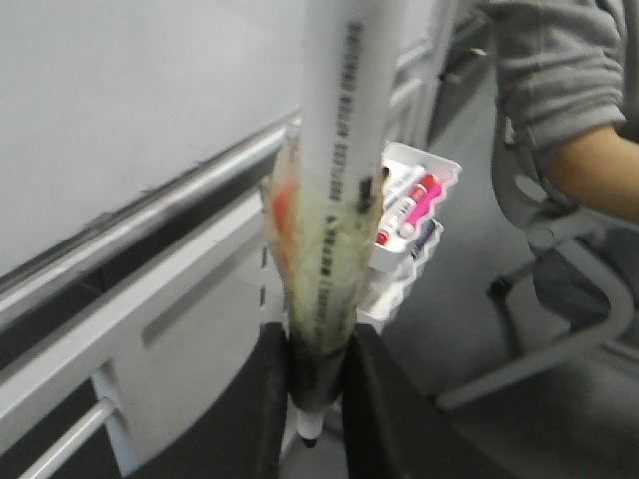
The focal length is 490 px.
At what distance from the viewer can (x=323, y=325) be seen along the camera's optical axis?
9.9 centimetres

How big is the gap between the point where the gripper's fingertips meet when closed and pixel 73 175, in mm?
120

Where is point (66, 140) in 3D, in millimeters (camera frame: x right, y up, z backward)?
(-88, 28, -173)

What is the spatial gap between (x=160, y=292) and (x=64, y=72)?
0.121m

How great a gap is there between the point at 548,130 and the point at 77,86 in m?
0.458

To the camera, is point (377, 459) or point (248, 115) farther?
point (248, 115)

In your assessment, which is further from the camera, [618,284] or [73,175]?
[618,284]

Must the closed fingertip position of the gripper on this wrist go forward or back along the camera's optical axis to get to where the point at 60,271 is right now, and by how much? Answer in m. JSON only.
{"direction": "forward", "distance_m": 0.071}

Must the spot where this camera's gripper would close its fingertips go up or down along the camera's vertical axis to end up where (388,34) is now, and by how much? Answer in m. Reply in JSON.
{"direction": "up", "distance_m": 0.057}

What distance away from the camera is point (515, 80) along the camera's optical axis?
1.681 feet

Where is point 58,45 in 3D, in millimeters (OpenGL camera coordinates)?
(-83, 55, -158)

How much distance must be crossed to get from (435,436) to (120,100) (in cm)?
16.6

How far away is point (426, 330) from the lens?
49.01 inches

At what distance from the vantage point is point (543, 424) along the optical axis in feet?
3.707

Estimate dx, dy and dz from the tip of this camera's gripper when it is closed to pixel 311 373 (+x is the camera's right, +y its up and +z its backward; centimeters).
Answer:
(-0.2, -0.1, 0.8)

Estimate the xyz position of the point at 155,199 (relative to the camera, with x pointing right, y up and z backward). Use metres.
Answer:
(-0.074, 0.009, -0.223)

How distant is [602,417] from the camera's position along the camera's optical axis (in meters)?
1.159

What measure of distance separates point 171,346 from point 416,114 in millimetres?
414

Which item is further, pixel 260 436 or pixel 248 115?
pixel 248 115

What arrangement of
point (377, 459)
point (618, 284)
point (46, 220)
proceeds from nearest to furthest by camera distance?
point (377, 459) < point (46, 220) < point (618, 284)

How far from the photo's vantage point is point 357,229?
8.5 centimetres

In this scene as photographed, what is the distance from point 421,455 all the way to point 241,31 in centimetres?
21.2

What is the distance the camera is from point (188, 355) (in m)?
0.313

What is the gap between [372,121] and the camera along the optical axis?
7.3 cm

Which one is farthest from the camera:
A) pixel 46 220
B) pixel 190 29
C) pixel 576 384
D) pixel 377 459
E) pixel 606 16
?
pixel 576 384

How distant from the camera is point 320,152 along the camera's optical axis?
7.6cm

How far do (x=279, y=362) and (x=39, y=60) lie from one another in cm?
12.7
